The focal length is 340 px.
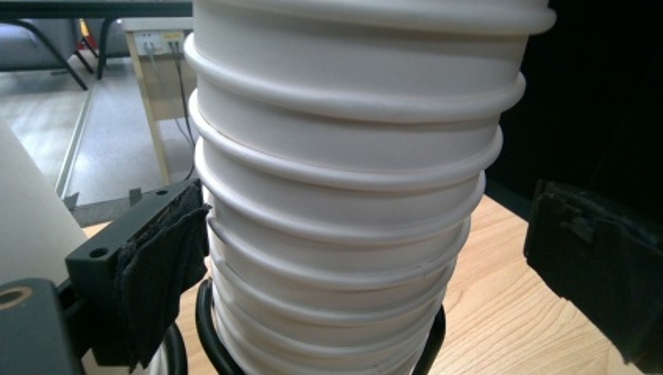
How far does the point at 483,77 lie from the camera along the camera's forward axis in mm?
56

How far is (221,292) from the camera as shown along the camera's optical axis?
3.59 inches

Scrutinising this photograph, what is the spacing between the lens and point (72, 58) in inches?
119.23

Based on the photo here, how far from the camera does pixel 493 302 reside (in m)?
0.302

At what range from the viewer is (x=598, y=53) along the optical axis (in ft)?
2.937

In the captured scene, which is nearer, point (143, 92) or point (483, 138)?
point (483, 138)

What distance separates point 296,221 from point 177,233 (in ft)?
0.100

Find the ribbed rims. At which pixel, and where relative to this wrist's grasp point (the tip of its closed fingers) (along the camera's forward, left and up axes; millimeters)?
[344,194], offset (-51, 7, 1)

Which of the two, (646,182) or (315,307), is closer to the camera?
(315,307)

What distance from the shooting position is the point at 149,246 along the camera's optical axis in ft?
0.220

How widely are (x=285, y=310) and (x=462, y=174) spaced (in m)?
0.048

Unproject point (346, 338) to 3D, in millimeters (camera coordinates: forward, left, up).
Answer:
(84, -4, -37)

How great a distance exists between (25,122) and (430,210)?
112.62 inches

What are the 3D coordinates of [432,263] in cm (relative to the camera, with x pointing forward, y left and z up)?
(7.5, -2.2, -1.7)

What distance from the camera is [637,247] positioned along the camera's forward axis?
66 millimetres

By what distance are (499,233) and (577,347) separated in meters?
0.138

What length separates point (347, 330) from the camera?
8.2 centimetres

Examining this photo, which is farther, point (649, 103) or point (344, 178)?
point (649, 103)
